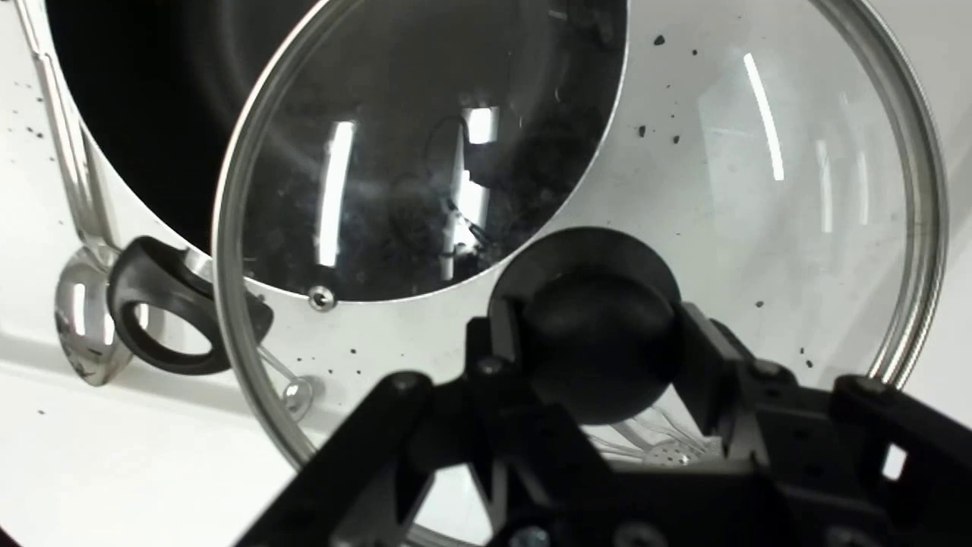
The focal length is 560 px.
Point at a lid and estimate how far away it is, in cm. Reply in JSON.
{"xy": [710, 126], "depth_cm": 34.5}
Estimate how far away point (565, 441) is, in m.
0.095
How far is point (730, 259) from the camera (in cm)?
38.0
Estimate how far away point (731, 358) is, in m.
0.132
